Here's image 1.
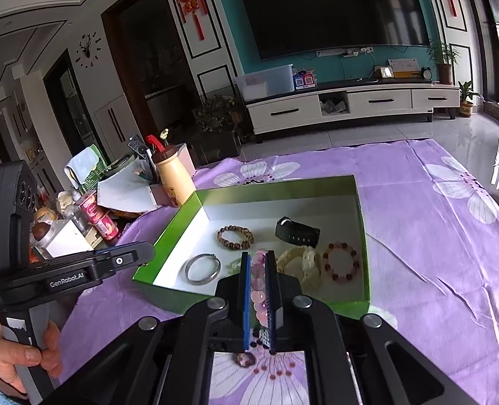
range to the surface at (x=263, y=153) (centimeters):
179.4
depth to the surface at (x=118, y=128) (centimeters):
248.2
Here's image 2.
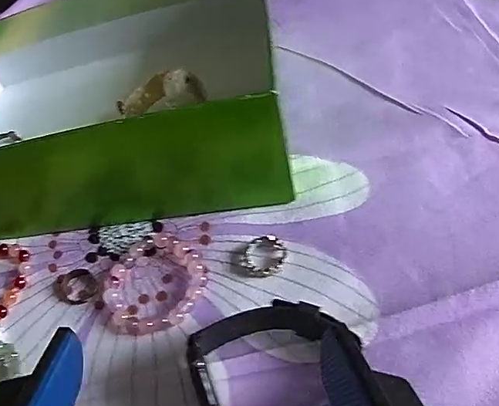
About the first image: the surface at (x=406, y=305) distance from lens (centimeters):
19.1
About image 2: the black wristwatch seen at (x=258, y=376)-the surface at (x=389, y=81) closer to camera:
black wristwatch seen at (x=258, y=376)
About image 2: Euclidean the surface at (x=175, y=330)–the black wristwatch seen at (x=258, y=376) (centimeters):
4.8
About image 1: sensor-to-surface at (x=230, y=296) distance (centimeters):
8.9
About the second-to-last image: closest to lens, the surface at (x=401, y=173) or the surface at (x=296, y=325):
surface at (x=296, y=325)
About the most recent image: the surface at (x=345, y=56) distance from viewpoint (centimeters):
34.2
